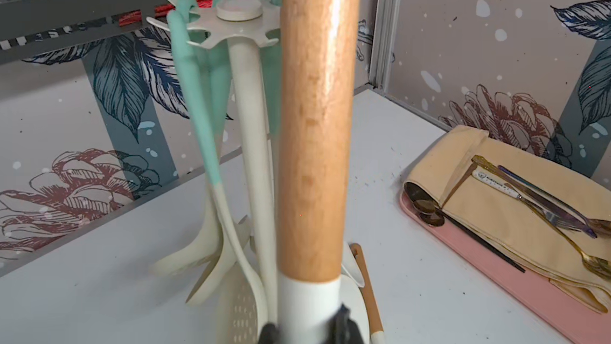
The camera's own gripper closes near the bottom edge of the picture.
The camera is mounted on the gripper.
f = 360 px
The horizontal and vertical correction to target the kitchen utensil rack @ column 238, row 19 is 3.7 cm left and 4.8 cm up.
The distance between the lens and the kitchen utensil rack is 20.2 cm.
